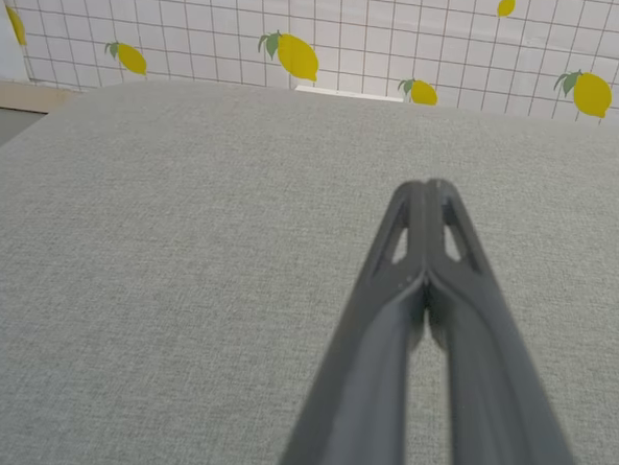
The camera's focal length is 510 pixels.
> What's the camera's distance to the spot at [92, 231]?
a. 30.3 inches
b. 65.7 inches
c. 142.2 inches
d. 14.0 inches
d
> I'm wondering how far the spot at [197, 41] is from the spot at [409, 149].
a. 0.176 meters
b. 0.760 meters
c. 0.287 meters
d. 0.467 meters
b
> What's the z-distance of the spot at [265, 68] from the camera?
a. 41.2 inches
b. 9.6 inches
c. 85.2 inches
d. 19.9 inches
a
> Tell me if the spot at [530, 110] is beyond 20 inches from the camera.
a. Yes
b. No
a
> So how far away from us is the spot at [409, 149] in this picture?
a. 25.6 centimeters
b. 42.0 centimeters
b
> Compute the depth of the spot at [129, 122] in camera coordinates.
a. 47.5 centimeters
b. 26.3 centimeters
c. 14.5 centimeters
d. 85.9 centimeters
a
